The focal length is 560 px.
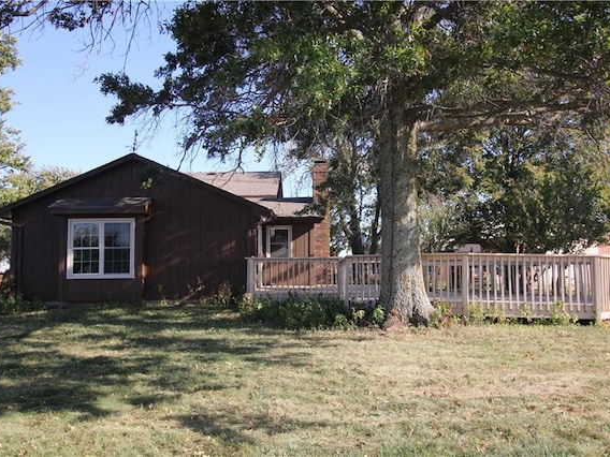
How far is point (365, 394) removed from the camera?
6691 mm

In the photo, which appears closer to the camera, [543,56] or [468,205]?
[543,56]

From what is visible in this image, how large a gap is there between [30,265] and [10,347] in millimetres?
7329

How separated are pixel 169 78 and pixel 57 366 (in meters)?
5.84

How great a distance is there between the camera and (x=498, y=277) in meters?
12.8

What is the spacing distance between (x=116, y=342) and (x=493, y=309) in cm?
770

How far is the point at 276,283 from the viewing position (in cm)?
1583

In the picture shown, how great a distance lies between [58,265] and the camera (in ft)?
52.8

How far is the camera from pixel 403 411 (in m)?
6.01

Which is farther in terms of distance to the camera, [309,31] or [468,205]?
[468,205]

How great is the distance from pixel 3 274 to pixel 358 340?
39.3 ft

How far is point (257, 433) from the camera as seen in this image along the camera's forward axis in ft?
17.8

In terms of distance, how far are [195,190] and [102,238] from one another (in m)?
3.01

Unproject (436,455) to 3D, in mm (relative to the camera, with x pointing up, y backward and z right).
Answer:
(-1949, -4839, 1128)

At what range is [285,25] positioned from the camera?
29.0 ft

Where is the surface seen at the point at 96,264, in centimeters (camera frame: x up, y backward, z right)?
(-103, -1595, -598)

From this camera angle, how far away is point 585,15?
25.3 ft

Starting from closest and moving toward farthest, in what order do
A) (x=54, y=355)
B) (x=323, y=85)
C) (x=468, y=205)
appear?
(x=323, y=85)
(x=54, y=355)
(x=468, y=205)

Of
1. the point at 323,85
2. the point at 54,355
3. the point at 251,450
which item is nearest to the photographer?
the point at 251,450

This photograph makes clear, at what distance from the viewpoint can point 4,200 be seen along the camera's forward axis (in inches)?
950

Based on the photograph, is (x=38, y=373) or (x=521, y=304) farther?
(x=521, y=304)

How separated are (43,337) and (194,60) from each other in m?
6.13

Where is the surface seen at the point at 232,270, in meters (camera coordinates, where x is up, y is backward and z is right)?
(-1.24, -16.42, -2.13)
